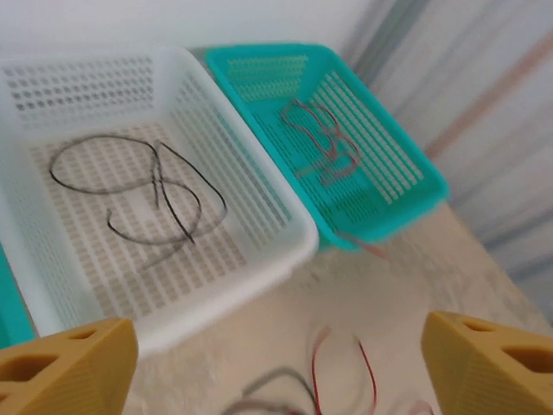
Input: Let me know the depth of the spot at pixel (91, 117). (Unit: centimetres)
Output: 44.6cm
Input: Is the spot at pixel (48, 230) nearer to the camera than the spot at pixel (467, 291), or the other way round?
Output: the spot at pixel (48, 230)
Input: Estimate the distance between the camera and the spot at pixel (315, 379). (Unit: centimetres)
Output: 38.9cm
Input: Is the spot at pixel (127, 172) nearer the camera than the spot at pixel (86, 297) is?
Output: no
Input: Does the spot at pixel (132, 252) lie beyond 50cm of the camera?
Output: no
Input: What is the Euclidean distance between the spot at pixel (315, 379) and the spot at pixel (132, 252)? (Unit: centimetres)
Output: 25.8cm
